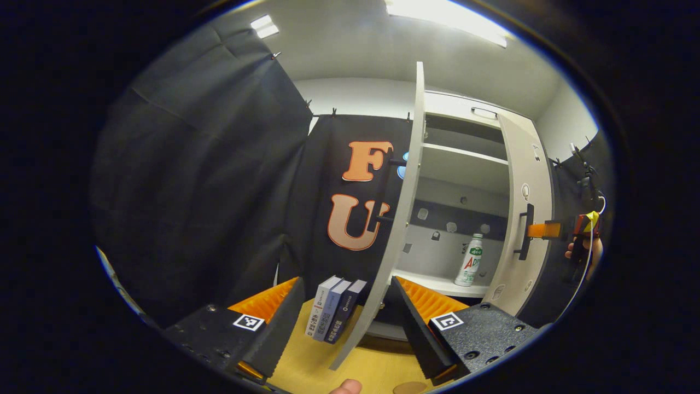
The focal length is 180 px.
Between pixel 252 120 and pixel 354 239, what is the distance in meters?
0.830

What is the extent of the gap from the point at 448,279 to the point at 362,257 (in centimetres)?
48.6

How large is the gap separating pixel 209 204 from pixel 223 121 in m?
0.339

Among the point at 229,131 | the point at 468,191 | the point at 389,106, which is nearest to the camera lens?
the point at 229,131

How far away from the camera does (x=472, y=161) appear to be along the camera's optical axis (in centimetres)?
45.1

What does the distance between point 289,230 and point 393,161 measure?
0.751 meters

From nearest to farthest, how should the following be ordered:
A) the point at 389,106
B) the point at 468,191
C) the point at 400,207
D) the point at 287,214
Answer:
the point at 400,207
the point at 468,191
the point at 287,214
the point at 389,106

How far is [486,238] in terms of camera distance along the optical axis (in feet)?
1.771

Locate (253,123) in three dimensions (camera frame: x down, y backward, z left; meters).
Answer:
(-0.363, -0.598, 0.400)

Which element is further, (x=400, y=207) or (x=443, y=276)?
(x=443, y=276)

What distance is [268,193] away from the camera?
0.820 meters

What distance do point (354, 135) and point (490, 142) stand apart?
2.683ft

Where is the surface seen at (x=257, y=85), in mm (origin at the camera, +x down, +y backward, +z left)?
(-563, -527, 395)

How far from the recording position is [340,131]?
1.116m

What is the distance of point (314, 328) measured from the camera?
46.8 centimetres

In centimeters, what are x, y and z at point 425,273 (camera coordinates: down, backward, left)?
(33.9, -58.8, -30.7)

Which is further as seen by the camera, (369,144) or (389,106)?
(389,106)

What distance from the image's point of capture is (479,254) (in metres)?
0.416

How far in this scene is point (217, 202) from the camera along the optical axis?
51.6 cm

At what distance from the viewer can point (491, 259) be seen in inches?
19.95

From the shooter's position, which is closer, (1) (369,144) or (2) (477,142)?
(2) (477,142)

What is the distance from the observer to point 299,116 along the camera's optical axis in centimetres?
95.6

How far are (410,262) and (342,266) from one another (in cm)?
42.2
